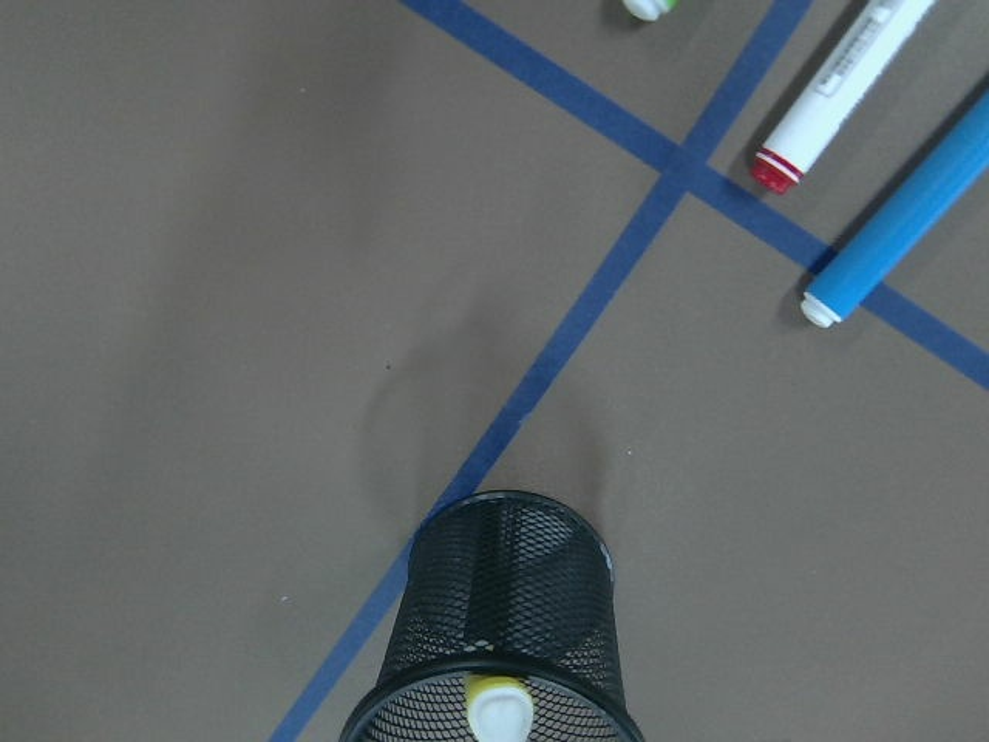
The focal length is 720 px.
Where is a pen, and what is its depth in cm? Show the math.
Position in the image: (955, 163)
Opposite edges: (890, 197), (926, 229)
Apparent size = sqrt((926 - 890)^2 + (229 - 197)^2) = 48 px
True size ≈ 1.5 cm
Distance from the camera = focal length * true size / apparent size = 720 * 1.5 / 48 = 22.5 cm
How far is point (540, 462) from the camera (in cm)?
27.3
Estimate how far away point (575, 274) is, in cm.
24.7
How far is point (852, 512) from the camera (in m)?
0.271
